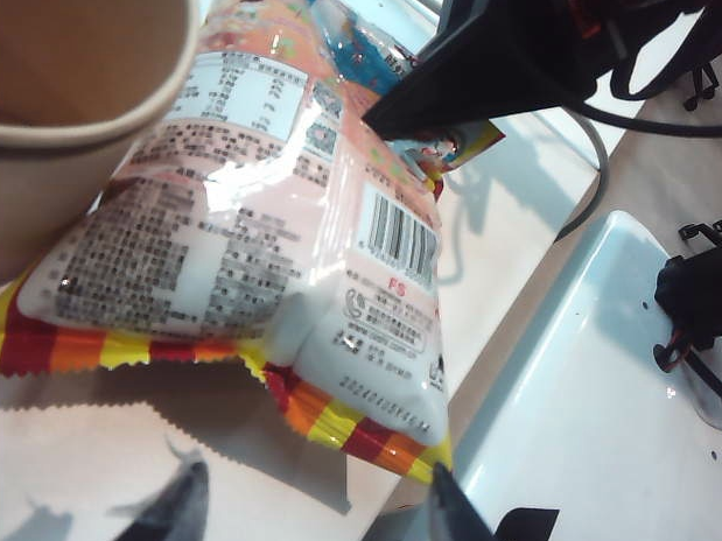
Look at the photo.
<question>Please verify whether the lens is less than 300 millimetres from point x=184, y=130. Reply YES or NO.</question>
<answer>YES</answer>
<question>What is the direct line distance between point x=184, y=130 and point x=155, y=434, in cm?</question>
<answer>approximately 9.5 centimetres</answer>
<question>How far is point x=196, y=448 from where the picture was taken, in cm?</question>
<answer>approximately 17.6 centimetres</answer>
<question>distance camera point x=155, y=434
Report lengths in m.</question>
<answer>approximately 0.170 metres</answer>
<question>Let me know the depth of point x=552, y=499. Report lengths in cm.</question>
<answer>approximately 25.2 centimetres</answer>
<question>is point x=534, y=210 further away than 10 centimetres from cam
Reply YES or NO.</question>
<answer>YES</answer>
